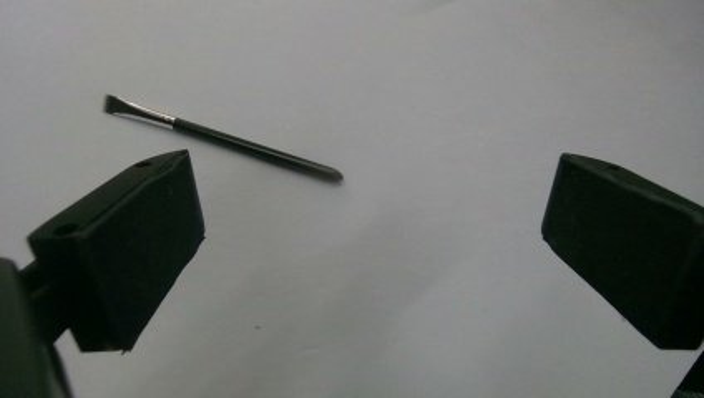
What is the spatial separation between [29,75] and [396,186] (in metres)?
0.237

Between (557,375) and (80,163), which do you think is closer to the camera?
(557,375)

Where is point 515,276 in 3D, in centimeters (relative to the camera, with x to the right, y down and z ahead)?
(8.3, 3.9, 18.3)

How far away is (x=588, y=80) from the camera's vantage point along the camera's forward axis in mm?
274

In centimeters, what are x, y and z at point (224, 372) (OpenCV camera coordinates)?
(-5.3, 7.2, 14.8)

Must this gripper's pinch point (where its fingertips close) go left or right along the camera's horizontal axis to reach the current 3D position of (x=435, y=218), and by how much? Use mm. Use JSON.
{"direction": "right", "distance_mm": 41}

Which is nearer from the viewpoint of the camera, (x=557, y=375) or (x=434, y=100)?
(x=557, y=375)

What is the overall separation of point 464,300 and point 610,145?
160 mm

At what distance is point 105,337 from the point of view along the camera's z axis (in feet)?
0.205

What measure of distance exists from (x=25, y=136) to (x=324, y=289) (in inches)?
7.39

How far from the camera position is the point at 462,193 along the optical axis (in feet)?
0.678

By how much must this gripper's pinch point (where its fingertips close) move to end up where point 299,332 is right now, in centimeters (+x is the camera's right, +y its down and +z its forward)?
(-2.8, 6.4, 5.1)

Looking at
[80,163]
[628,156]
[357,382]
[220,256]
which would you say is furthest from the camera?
[628,156]

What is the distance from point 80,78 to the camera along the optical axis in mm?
226

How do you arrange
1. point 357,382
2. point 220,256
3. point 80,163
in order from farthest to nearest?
point 80,163, point 220,256, point 357,382

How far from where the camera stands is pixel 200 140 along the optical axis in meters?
0.210

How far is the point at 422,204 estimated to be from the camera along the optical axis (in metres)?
0.200

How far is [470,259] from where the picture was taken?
0.185m

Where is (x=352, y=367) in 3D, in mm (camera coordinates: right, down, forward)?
(0, 72, 153)

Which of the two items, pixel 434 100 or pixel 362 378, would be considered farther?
pixel 434 100

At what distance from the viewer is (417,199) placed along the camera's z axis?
0.202 metres

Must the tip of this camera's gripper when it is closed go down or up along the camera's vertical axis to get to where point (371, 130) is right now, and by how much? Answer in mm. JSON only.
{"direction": "up", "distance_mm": 39}

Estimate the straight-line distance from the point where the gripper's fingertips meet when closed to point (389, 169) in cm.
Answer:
10.6

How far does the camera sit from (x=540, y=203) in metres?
0.208

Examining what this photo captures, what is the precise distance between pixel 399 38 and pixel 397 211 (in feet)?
0.509

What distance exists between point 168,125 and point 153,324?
0.117 metres

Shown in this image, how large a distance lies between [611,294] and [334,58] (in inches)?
9.09
